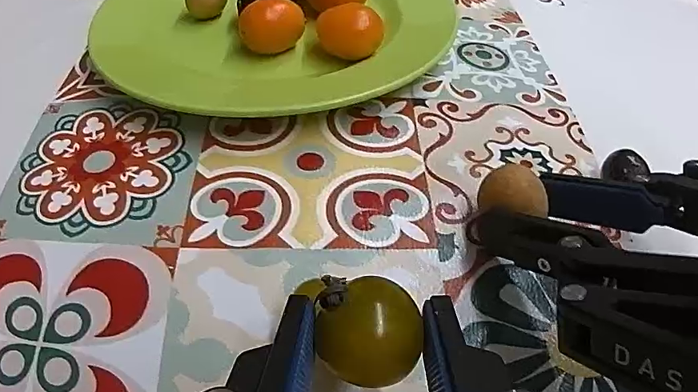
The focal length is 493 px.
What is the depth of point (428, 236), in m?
0.193
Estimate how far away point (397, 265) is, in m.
0.183
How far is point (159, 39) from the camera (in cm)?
26.1
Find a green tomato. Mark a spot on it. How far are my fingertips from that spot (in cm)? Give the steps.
Where the fingertips would meet: pixel (367, 312), depth ~ 13.1 cm
Green tomato: pixel (371, 341), depth ~ 11.0 cm
Forward = object depth - fingertip depth = 11.0 - 13.1 = -2.1 cm
Right of the fingertips ~ 0.1 cm
Down from the fingertips ~ 0.2 cm
Straight-line distance = sqrt(forward**2 + right**2 + down**2) = sqrt((-2.1)**2 + 0.1**2 + 0.2**2) = 2.1 cm
